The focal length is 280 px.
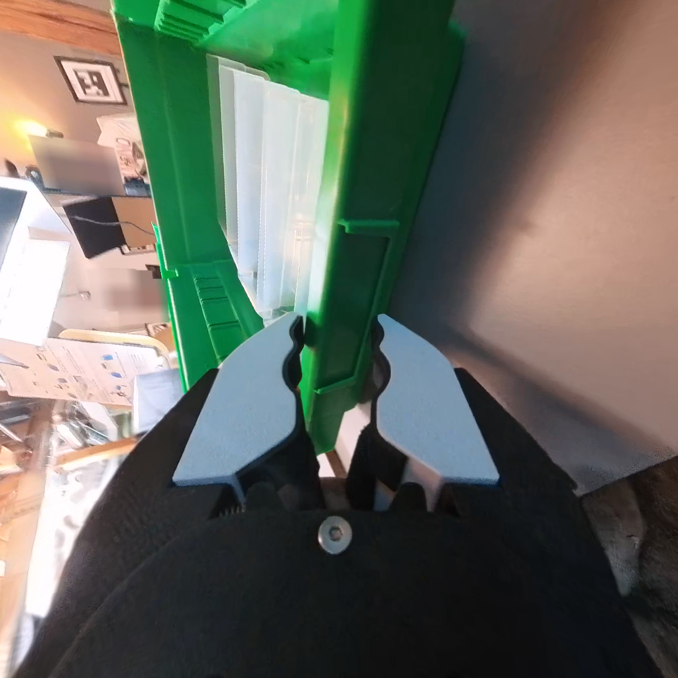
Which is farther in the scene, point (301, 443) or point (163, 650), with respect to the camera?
point (301, 443)

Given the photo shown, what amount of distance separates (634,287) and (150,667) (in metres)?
0.116

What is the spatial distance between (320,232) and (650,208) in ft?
0.281

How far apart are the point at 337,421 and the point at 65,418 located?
5.525 meters

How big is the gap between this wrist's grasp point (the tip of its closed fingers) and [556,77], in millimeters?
108

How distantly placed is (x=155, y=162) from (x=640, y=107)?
34.8cm

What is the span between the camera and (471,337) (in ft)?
0.367

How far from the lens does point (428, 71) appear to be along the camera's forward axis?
0.079 meters

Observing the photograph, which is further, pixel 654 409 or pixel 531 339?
pixel 531 339

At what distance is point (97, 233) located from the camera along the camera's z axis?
152.7 cm

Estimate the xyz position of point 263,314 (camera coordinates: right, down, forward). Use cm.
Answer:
(-5.8, -1.9, 22.1)

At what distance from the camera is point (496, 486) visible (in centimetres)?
6.1

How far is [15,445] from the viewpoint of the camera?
12.393ft

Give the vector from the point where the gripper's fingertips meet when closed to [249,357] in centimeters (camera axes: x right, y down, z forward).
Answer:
(-3.0, 1.6, -4.6)

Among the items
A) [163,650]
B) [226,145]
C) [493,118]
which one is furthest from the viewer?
[226,145]

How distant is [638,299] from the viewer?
7.0 centimetres

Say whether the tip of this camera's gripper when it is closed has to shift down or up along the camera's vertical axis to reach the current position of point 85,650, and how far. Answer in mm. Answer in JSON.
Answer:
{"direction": "down", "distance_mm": 51}

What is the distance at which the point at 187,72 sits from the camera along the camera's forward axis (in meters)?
0.251

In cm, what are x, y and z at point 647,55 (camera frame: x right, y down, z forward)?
(6.7, -6.2, 6.2)

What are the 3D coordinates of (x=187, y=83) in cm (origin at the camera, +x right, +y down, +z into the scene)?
(-13.6, -23.0, 25.5)

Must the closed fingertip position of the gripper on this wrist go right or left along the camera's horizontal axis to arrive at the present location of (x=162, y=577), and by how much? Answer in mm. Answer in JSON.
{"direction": "left", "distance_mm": 27}

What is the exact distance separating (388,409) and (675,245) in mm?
75

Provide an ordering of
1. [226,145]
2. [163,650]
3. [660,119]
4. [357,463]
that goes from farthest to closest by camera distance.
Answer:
[226,145] → [357,463] → [660,119] → [163,650]

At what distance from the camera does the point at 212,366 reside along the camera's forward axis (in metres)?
0.226

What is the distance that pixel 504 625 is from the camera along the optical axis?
40 millimetres

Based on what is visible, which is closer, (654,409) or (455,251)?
(654,409)

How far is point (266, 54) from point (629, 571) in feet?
0.989
